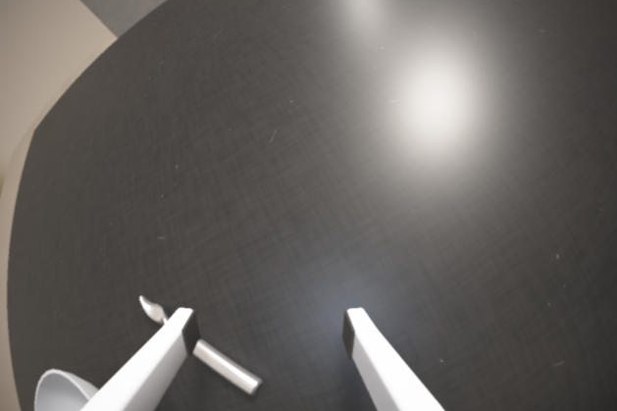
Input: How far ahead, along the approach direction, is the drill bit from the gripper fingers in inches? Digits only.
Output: 0.5
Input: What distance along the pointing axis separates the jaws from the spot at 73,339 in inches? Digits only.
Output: 2.7
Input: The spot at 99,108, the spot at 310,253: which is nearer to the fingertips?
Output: spot at 310,253
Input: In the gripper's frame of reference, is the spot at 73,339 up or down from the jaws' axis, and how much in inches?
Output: 3.8 down
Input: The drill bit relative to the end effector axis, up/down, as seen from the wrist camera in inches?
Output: 1.3 down
